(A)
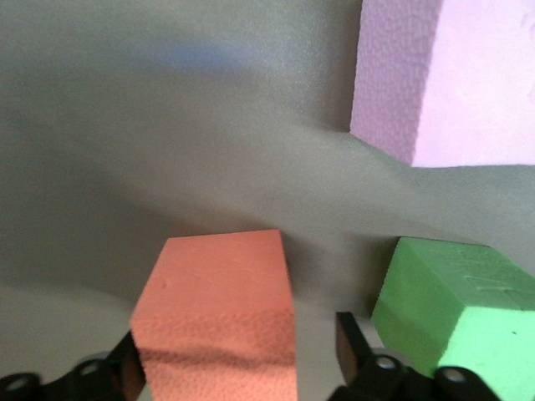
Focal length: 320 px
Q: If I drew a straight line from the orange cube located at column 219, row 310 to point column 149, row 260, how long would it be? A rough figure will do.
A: 74 millimetres
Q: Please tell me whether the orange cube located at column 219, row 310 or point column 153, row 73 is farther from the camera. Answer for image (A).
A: point column 153, row 73
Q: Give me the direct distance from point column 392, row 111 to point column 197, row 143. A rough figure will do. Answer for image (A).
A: 86 millimetres
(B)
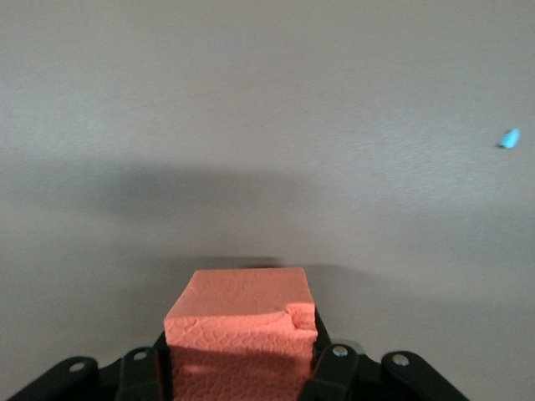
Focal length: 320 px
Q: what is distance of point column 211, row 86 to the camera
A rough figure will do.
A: 200 millimetres
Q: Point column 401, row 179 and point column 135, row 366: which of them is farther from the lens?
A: point column 401, row 179
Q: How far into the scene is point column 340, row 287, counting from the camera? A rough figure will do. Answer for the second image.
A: 205 millimetres
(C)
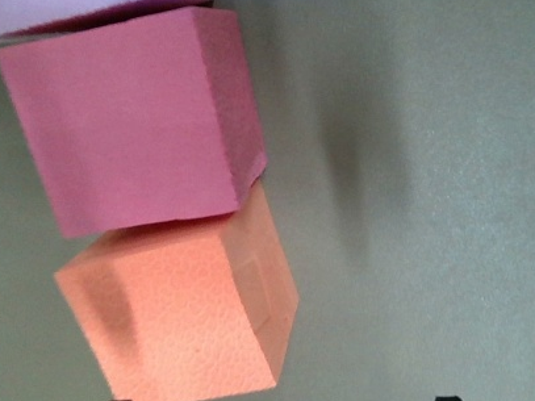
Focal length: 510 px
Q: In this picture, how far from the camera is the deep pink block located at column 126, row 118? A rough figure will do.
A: 151 millimetres
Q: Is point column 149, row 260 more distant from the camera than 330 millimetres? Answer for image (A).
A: no
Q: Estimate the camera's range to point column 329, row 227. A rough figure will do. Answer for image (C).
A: 215 millimetres
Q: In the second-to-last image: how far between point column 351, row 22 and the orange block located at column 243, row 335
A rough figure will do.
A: 182 millimetres
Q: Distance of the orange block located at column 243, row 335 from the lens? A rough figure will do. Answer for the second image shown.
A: 124 millimetres
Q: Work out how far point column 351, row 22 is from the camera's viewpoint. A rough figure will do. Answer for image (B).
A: 192 millimetres
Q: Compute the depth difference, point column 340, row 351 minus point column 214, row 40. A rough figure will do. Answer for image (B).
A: -84 millimetres
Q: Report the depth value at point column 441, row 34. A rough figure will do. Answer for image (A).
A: 90 millimetres
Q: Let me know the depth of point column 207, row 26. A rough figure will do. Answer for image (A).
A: 133 millimetres
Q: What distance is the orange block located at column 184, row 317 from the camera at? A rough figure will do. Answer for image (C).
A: 165 millimetres
